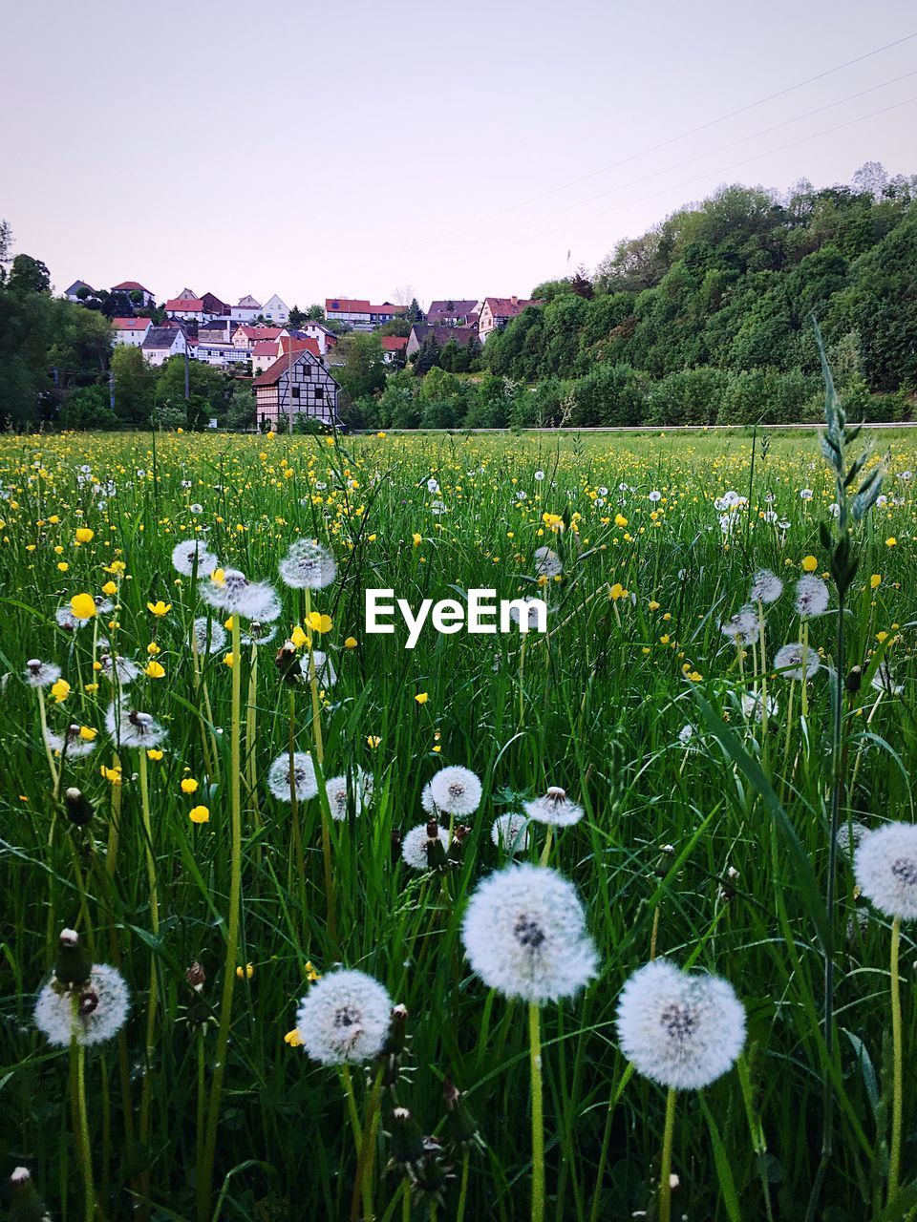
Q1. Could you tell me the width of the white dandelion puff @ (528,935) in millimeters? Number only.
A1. 50

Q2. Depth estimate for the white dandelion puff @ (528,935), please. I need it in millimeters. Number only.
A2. 356

